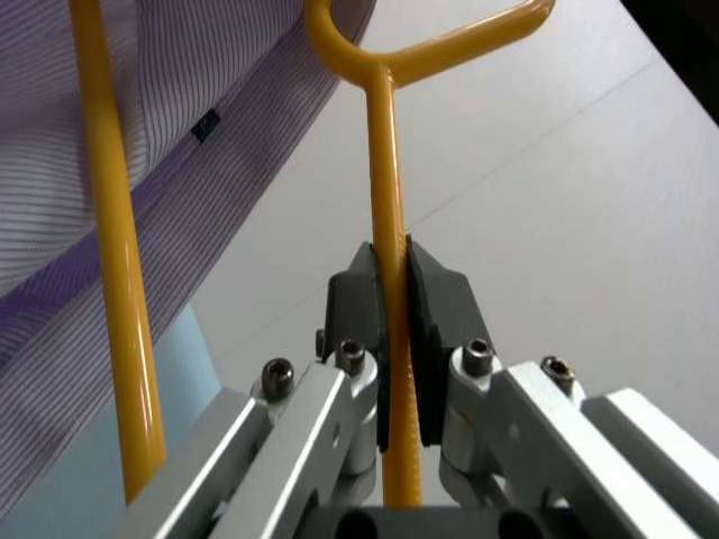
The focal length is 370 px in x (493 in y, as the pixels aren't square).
Relative to the camera, the point at (404,113) sits at a depth of 77.0 centimeters.
In terms of distance to the camera, between the point at (137,322) and the point at (245,374) the larger belongs to the point at (245,374).
From the point at (404,113) to the point at (139,366) it is 73.1 centimeters.
The distance of the point at (137,322) from the point at (383,135) is about 9.9 centimeters.
The point at (363,209) sits deeper in the scene than the point at (139,366), by 59.9 centimeters.
In terms of distance to the camera, between the point at (383,135) and the point at (539,346) the larger belongs to the point at (539,346).
